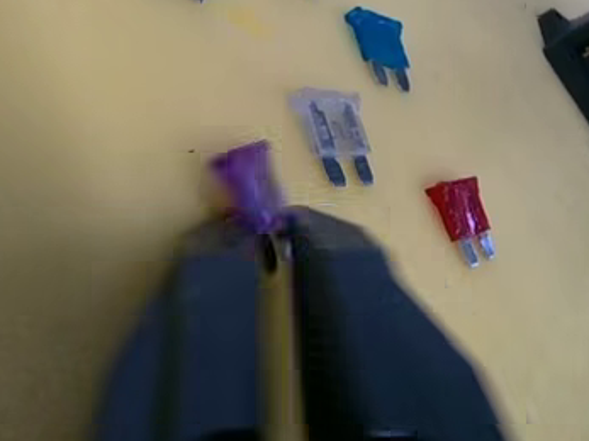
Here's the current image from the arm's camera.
[request] How far away does the spot at (532, 58) sit from the point where this was shot? A rough figure will do.
[reply] 0.27 meters
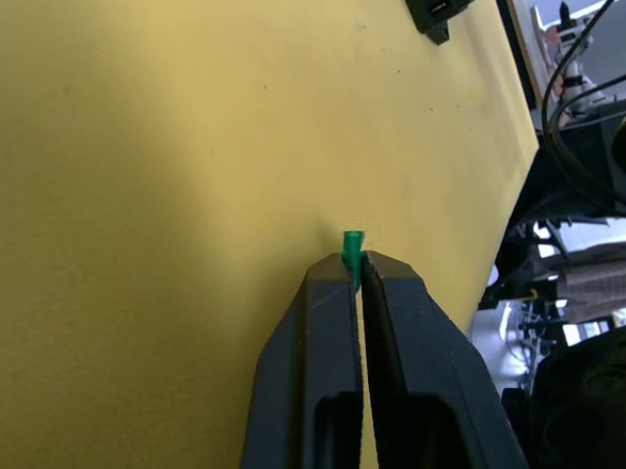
[request] How far away does the small green fuse @ (352, 245) sit from the point where this was shot? A rough figure will do.
[reply] 0.10 meters
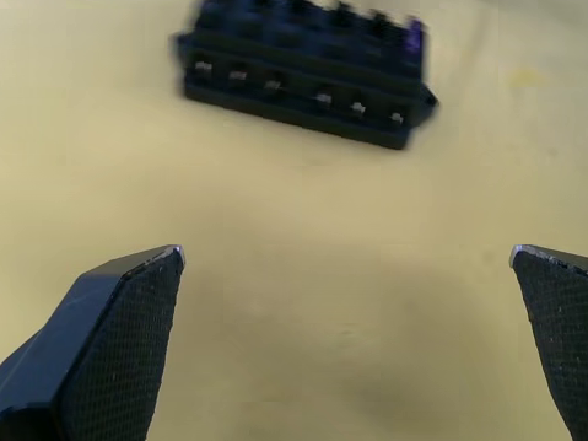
[request] How far away does the spot at (55, 408) sit from the point where this was shot? A rough figure will do.
[reply] 0.06 meters
